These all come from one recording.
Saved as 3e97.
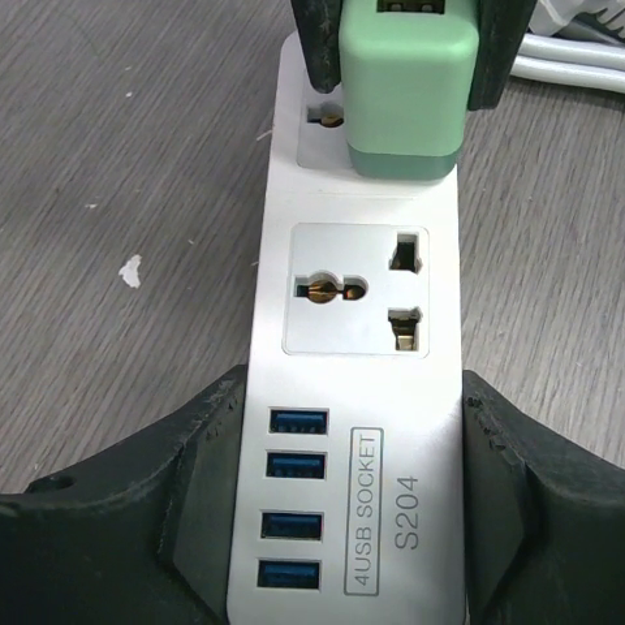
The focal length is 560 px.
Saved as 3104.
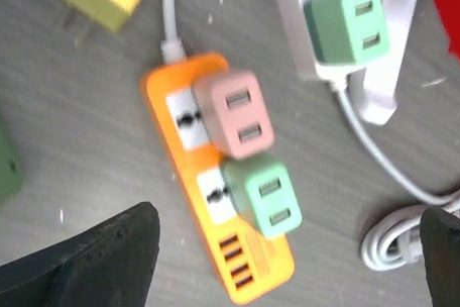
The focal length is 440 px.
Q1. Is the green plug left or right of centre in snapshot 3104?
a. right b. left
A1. a

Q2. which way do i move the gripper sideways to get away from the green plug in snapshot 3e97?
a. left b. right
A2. a

